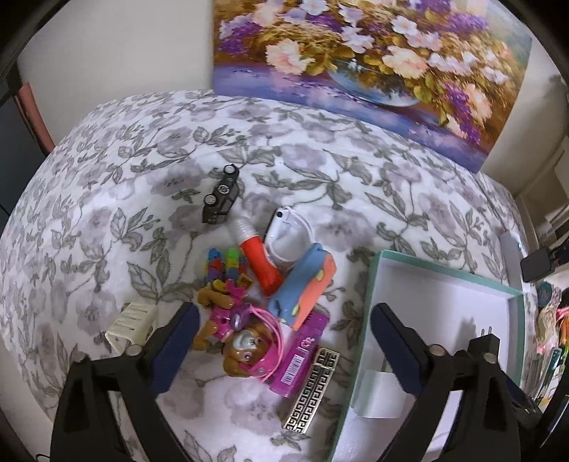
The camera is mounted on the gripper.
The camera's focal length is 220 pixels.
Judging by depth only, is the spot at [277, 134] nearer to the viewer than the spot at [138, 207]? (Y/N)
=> N
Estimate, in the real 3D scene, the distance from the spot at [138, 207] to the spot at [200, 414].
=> 9.7 in
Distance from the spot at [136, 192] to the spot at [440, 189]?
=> 17.7 in
